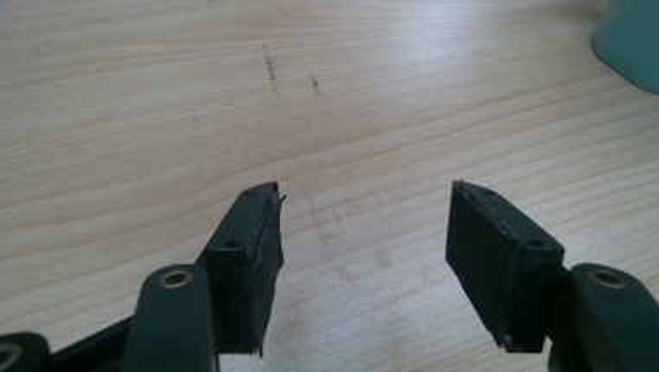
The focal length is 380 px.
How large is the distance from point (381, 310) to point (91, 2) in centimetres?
24.7

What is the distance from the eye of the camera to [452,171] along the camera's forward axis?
0.172 metres

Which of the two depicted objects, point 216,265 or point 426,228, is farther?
point 426,228

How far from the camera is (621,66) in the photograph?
20.8cm

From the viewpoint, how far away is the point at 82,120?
0.589 feet

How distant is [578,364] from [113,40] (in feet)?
0.813

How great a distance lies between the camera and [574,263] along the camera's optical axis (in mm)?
149

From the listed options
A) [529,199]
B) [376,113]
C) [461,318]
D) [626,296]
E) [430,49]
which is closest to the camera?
[626,296]

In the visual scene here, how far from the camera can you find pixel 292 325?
13.3 cm

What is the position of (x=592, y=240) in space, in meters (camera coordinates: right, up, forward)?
(0.108, -0.023, 0.156)

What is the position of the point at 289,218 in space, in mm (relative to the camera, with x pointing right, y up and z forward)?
(-17, -13, 156)

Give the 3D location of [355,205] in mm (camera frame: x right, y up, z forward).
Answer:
(11, -9, 160)

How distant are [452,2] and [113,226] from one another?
232 mm

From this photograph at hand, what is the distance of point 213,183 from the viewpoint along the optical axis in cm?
16.4

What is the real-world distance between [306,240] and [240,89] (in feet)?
0.299

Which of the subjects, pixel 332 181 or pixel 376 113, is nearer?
pixel 332 181

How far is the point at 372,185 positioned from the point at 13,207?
152 millimetres

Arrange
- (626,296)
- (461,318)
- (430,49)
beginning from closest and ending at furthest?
(626,296) < (461,318) < (430,49)

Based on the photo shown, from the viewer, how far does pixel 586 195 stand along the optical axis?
0.549 ft

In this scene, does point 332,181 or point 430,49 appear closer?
point 332,181

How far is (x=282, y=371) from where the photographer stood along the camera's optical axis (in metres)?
0.126

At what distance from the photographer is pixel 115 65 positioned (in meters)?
0.200

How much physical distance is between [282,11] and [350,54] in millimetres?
56
